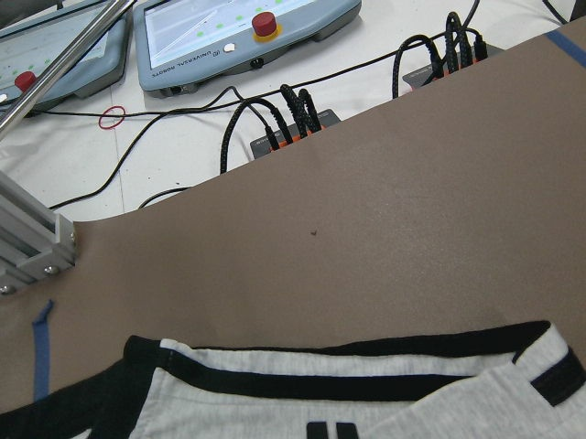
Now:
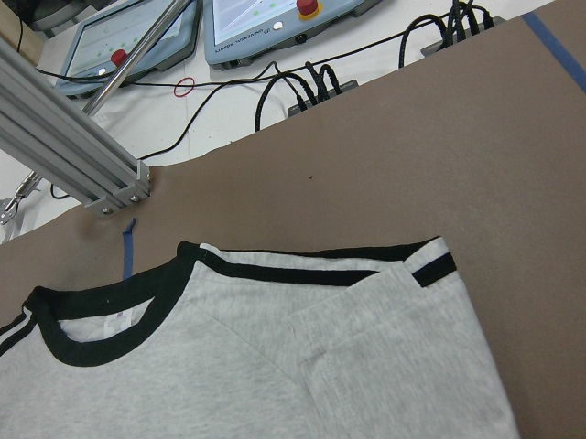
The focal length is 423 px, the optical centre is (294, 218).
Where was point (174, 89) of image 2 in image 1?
[99, 119]
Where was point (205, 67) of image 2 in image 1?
[138, 94]
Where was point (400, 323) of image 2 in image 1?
out of view
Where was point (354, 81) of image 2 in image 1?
[330, 111]
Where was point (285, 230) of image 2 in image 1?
[289, 312]
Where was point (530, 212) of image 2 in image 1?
out of view
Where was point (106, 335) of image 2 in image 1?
out of view
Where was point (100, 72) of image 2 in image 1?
[0, 99]
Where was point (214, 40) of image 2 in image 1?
[150, 63]
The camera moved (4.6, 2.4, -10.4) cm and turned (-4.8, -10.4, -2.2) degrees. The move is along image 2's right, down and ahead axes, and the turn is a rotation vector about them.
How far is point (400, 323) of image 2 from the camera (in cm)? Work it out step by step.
In image 1: out of view, so can't triangulate
Depth by eye ≈ 26.5 cm
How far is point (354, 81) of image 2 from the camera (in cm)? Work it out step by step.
In image 1: (330, 111)
Lens distortion: small
Without the rotation = (330, 111) rotated by (4.8, 10.4, 2.2) degrees = (417, 71)
Shift in x = 417 - 354 = 63 px
Pixels from centre = 417 - 294 = 123 px
Depth = (focal length * move right - pixels from centre * move ahead) / shift = (423 * 4.6 - 123 * (-10.4)) / 63 = (1945.8 - (-1279.2)) / 63 = 3225 / 63 = 51.2 cm
